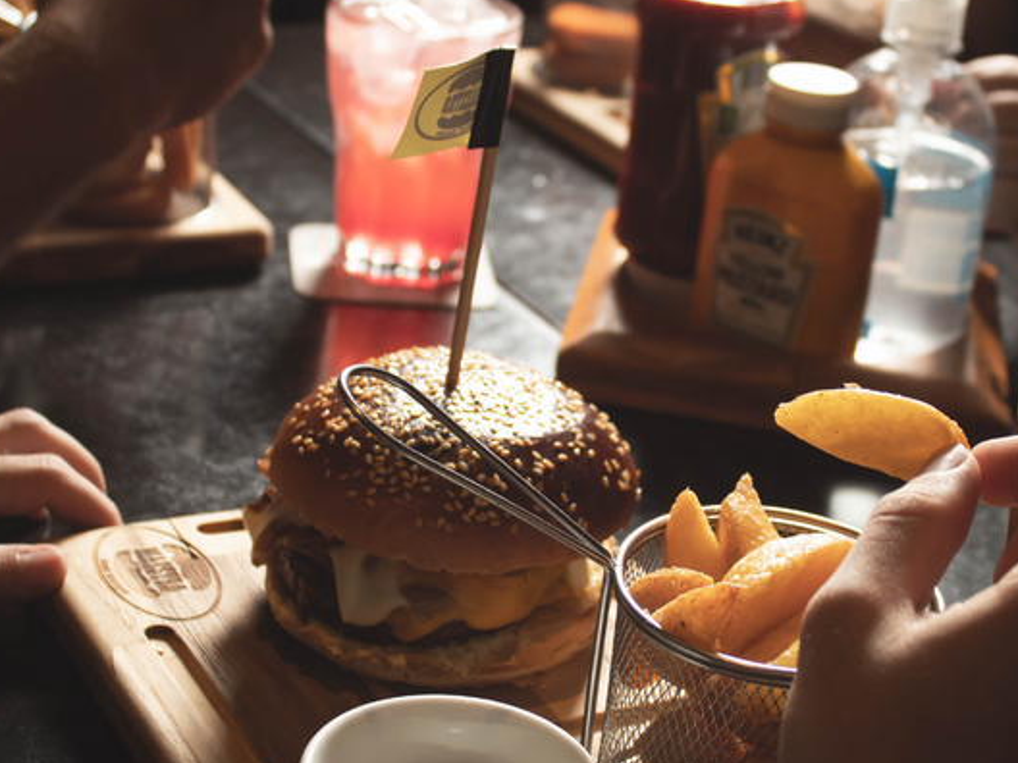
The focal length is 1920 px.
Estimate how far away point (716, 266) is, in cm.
74.6
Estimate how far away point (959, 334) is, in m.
0.804
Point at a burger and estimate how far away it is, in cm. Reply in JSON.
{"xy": [432, 532], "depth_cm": 57.7}
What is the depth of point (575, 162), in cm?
102.1
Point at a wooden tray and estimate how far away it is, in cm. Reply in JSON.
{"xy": [754, 370], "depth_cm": 74.8}
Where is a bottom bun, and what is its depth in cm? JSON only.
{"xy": [455, 656], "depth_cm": 58.5}
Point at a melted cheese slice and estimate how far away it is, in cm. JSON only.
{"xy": [425, 588], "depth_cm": 59.1}
